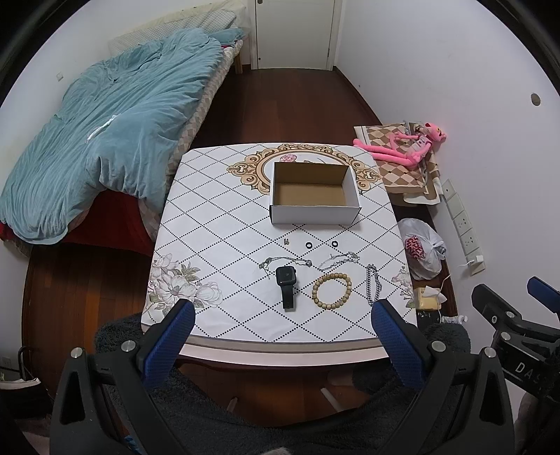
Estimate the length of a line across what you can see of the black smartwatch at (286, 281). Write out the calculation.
Actual size: about 7.6 cm
Edge pixels: (285, 266), (288, 309)
Size in the image = sqrt((288 - 285)^2 + (309 - 266)^2) = 43 px
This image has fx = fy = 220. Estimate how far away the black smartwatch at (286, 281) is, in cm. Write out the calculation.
Distance from the camera = focal length * actual size / size in the image = 220 * 7.6 / 43 = 38.9 cm
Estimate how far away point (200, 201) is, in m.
0.483
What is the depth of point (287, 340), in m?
0.354
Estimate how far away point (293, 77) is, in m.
1.740
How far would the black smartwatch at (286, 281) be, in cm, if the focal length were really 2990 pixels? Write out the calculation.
Distance from the camera = focal length * actual size / size in the image = 2990 * 7.6 / 43 = 528.5 cm
